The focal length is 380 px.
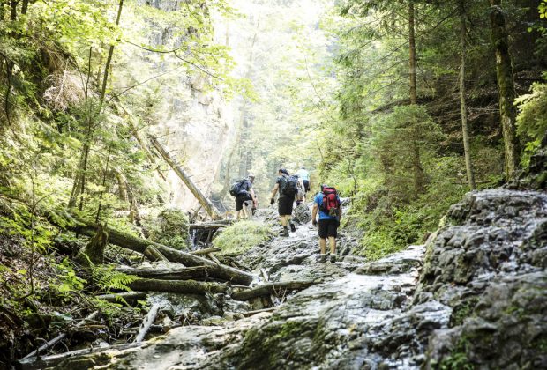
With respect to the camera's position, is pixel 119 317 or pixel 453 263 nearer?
pixel 453 263

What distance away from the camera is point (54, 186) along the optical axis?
25.7 ft

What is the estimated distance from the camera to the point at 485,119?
13.0m

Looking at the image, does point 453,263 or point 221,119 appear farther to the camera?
point 221,119

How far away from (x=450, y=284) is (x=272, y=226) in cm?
1255

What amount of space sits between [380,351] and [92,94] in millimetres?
10028

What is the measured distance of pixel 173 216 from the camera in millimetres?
14266

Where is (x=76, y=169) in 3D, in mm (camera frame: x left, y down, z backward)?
(4262, -334, -8219)

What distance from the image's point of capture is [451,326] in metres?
3.01

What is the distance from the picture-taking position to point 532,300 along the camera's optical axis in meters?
2.58

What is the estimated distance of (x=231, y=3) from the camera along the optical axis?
9.77 metres

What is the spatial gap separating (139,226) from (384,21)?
1024cm

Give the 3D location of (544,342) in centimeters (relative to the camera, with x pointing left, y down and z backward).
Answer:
(-163, 95, -229)

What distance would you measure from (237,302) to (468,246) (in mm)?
5558

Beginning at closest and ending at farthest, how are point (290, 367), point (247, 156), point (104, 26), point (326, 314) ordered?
point (290, 367) < point (326, 314) < point (104, 26) < point (247, 156)

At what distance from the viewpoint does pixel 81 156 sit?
8.59 metres

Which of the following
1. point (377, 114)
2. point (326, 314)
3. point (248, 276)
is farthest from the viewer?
point (377, 114)

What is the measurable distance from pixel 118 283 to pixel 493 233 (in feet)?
18.5

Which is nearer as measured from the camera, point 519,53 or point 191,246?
point 519,53

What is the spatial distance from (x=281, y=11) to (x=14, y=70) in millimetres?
30742

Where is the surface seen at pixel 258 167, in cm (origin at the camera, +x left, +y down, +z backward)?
(177, -198, -4366)

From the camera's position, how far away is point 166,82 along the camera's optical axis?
15.1m

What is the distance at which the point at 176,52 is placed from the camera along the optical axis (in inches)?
377
